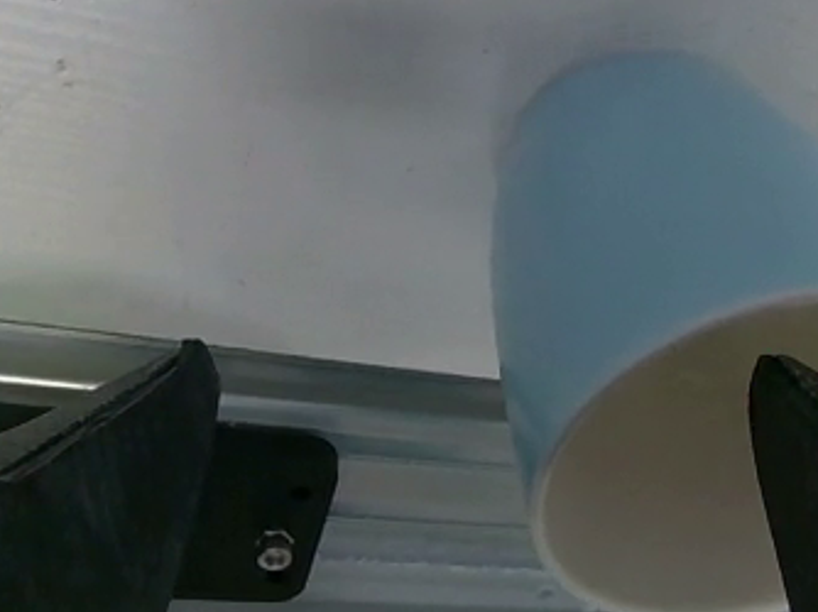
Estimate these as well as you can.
The straight-line distance between the gripper tips and the blue mug @ column 682, row 238 is 0.037 metres.
